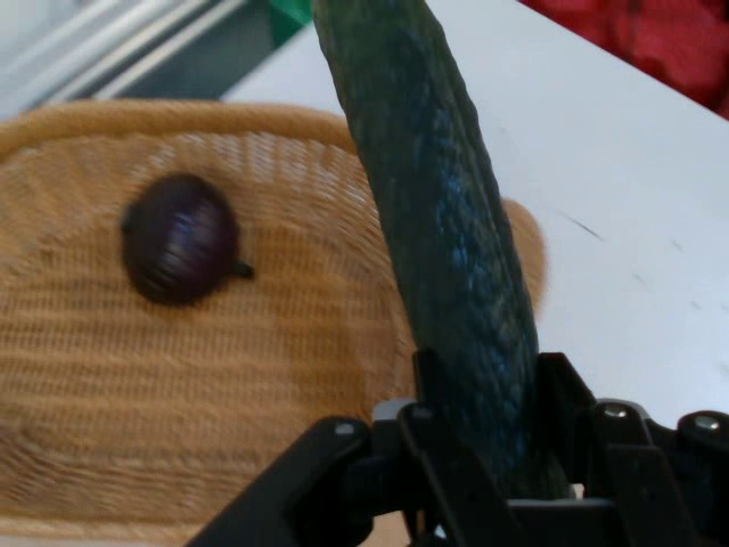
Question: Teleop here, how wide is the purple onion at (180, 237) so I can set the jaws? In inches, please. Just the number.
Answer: 2.7

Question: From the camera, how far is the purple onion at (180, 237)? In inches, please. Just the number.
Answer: 15.7

